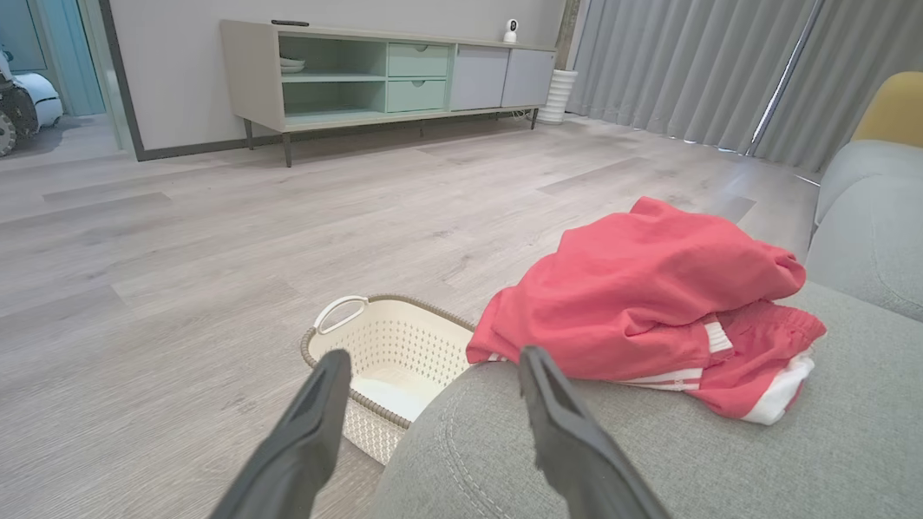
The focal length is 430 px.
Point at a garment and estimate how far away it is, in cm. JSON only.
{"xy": [642, 296], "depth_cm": 26.5}
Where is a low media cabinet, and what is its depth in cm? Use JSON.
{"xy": [380, 71], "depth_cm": 189.0}
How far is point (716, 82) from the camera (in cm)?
300.4
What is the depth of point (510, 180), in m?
1.899
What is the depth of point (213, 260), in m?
1.094
